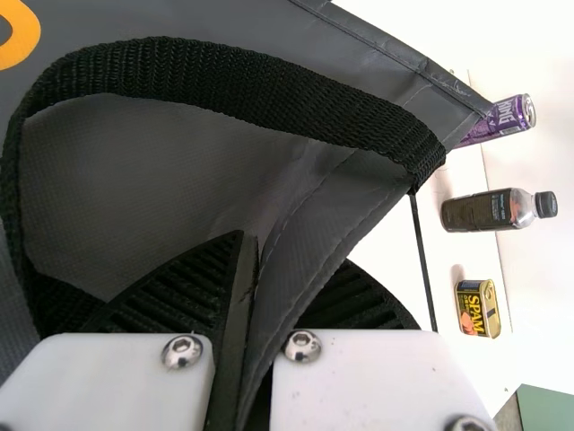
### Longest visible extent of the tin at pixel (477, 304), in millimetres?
around 93 millimetres

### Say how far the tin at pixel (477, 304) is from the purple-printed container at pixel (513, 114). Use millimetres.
That's roughly 312 millimetres.

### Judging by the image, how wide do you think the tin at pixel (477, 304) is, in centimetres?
Somewhere near 6.6 centimetres.

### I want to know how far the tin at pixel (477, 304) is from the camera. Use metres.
Somewhere near 0.588 metres.

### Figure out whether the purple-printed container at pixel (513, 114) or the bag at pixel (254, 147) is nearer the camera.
The bag is in front.

